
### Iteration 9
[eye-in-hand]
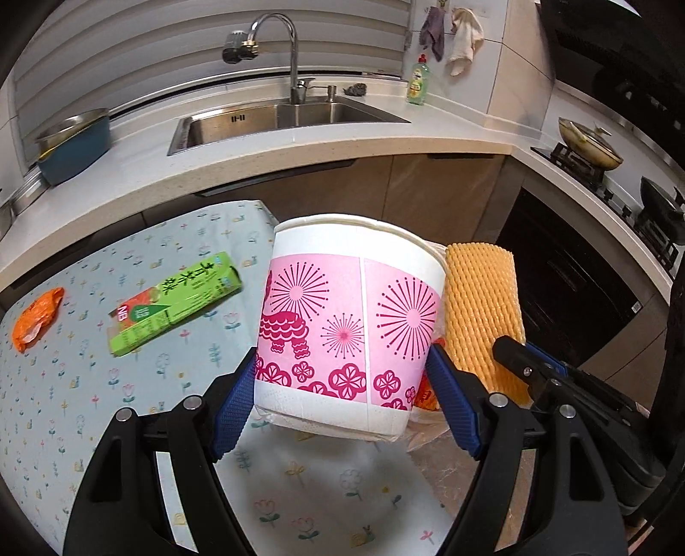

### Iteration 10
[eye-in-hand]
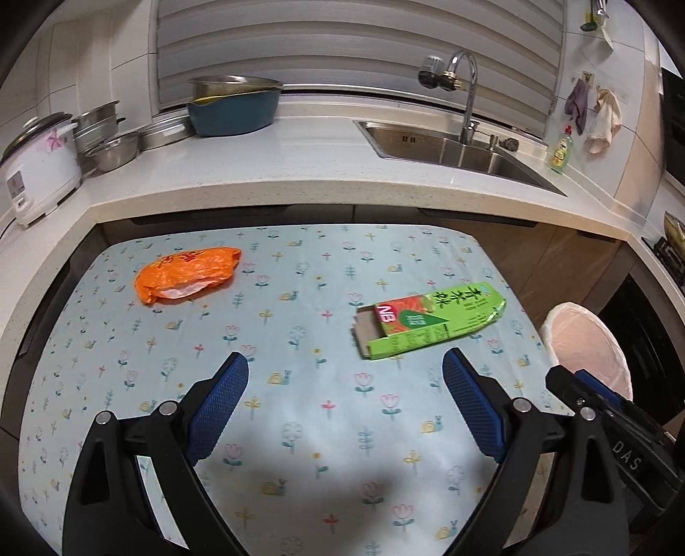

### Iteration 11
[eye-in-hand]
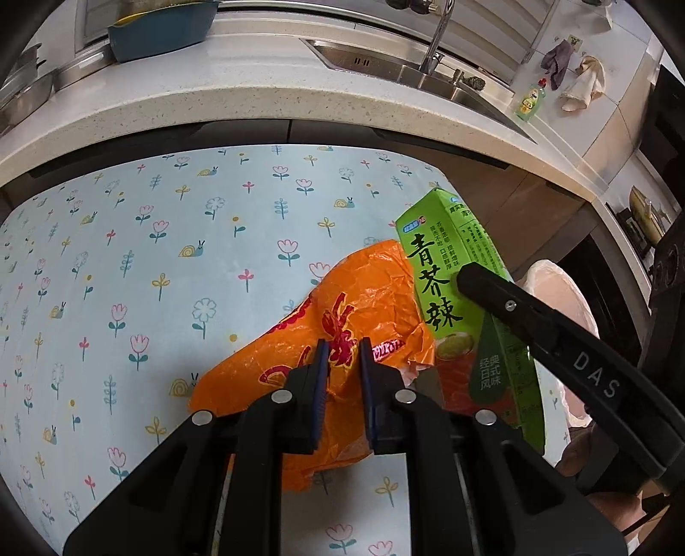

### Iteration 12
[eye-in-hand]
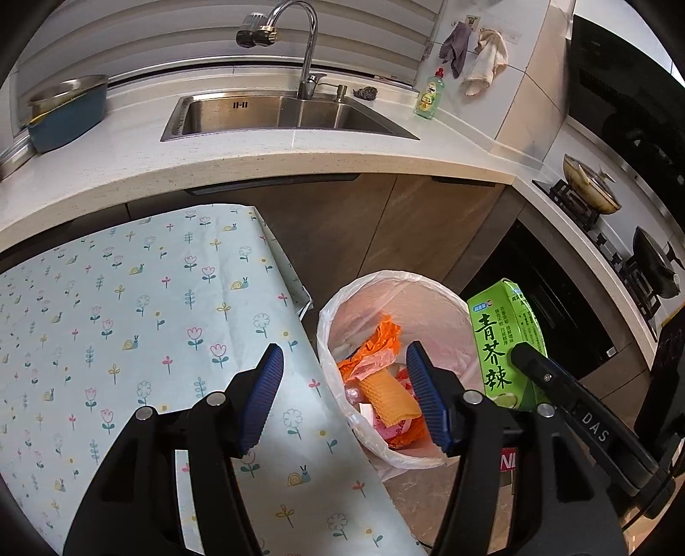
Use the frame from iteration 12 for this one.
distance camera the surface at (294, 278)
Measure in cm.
approximately 52.0 cm

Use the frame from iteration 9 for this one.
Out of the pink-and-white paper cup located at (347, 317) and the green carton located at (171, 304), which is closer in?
the pink-and-white paper cup

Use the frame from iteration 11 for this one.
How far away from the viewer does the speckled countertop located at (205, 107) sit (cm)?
approximately 20.7 cm

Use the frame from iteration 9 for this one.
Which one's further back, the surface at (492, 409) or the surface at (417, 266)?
the surface at (417, 266)

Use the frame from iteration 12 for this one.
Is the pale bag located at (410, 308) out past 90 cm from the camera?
no

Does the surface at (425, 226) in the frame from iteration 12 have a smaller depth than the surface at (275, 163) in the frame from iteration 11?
no

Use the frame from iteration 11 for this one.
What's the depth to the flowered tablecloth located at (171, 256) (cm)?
approximately 16.4 cm

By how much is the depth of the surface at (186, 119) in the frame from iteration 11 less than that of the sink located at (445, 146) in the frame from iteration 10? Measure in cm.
58.0 cm

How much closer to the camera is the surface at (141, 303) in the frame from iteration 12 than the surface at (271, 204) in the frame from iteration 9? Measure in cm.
24.8 cm

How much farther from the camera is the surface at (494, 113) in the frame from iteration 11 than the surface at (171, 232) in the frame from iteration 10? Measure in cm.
19.2 cm

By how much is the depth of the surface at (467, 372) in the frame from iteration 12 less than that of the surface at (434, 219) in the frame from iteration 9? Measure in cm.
42.5 cm

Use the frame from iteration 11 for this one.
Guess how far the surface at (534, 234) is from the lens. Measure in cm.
approximately 73.5 cm

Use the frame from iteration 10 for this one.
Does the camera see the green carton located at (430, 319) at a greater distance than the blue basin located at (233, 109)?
no

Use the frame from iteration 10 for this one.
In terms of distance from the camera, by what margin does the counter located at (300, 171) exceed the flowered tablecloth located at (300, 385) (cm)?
approximately 16.7 cm

